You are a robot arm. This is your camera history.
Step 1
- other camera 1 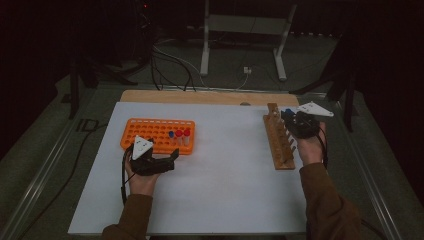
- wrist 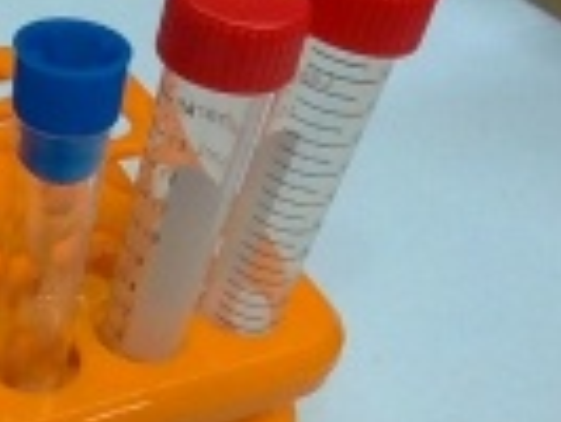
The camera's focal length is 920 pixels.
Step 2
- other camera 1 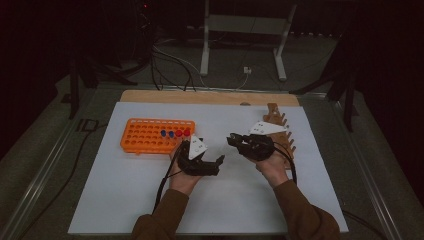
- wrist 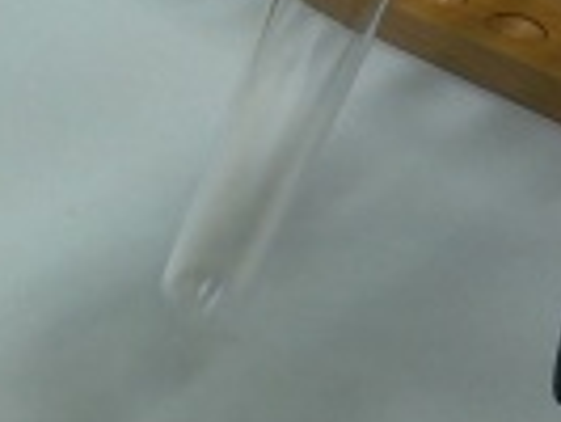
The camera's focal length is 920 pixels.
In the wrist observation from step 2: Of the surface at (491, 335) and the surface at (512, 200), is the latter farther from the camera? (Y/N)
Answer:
Y
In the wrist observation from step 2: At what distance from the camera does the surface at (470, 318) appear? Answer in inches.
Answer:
9.9 inches
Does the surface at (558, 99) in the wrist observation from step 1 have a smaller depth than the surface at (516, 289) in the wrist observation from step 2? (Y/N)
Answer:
N
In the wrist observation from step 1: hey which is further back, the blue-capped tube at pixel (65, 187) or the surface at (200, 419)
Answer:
the surface at (200, 419)
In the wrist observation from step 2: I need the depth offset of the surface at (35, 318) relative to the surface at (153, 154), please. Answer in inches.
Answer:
-2.2 inches
